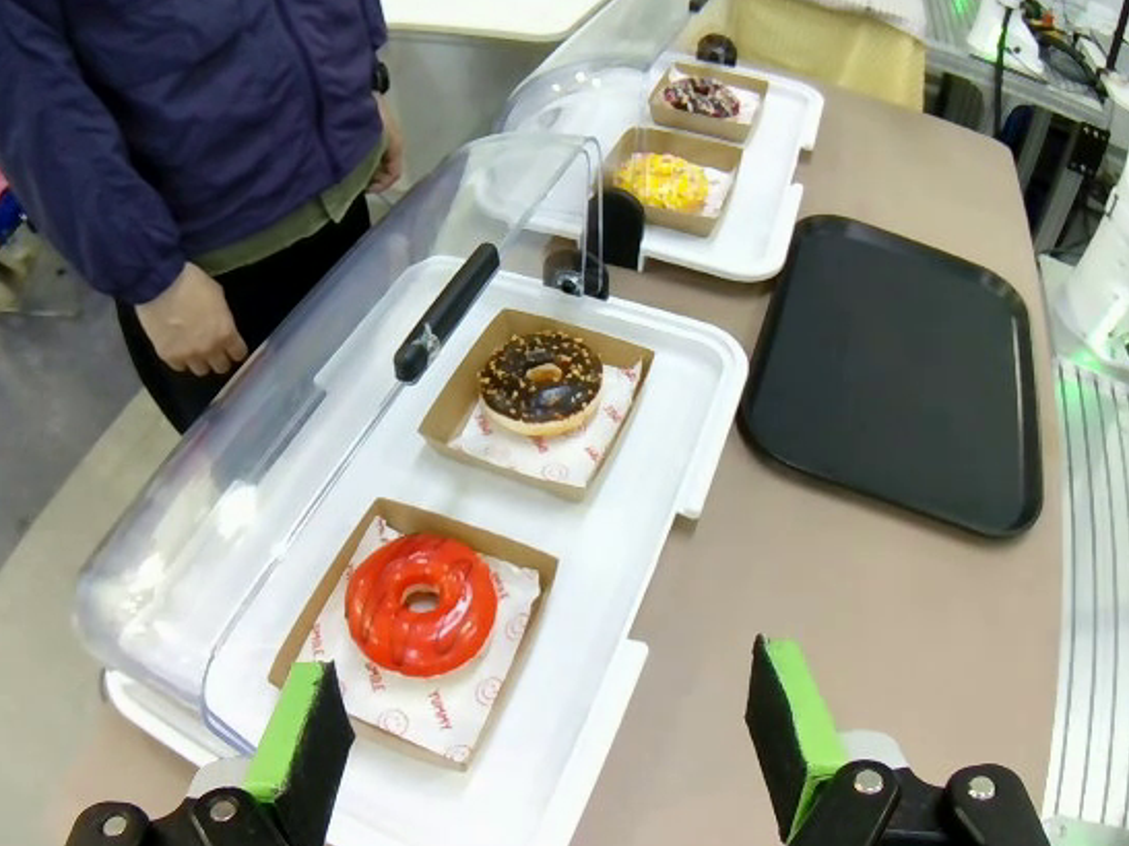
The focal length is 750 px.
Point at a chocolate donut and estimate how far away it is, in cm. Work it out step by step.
Position in the image: (541, 380)
Edge pixels: (479, 383), (601, 383)
Size in the image = 601 - 479 = 122 px
Physical size ≈ 9.0 cm
Depth = focal length · physical size / size in the image = 750 · 9.0 / 122 = 55.3 cm
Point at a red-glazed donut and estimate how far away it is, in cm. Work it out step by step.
Position in the image: (413, 642)
Edge pixels: (347, 605), (496, 605)
Size in the image = 496 - 347 = 149 px
Physical size ≈ 8.9 cm
Depth = focal length · physical size / size in the image = 750 · 8.9 / 149 = 44.8 cm
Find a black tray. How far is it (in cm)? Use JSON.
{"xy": [890, 388], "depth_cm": 56.6}
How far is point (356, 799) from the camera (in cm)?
39.1
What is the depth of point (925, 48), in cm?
118.7
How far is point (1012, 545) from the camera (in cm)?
46.6
